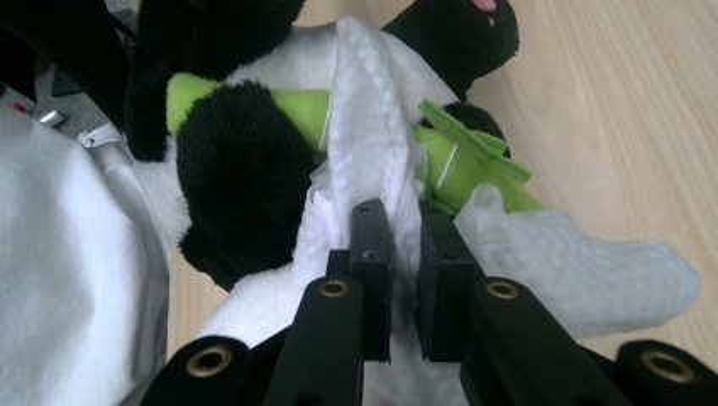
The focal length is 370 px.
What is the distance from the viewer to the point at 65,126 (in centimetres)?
113.0

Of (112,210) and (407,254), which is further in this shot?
(112,210)

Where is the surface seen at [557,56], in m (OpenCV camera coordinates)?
(0.129, -0.095, 0.236)

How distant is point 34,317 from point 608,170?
37.5cm

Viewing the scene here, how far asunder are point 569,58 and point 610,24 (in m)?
0.039

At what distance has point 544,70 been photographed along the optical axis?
0.234 m

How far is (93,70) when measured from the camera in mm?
377

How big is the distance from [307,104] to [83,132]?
1309 millimetres

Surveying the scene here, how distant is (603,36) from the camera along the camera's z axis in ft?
0.779

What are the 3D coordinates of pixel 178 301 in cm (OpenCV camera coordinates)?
(-10.4, 5.7, 21.2)

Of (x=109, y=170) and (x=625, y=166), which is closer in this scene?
(x=625, y=166)

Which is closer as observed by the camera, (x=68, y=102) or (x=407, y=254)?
(x=407, y=254)

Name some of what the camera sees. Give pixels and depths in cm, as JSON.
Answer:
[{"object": "white wipe", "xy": [373, 142], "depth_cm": 8.5}]

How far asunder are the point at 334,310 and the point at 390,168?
38 millimetres

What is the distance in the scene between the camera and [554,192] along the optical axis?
0.206 m

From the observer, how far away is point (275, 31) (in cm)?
11.9

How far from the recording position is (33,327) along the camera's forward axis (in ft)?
0.805

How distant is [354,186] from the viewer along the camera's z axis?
0.084 meters
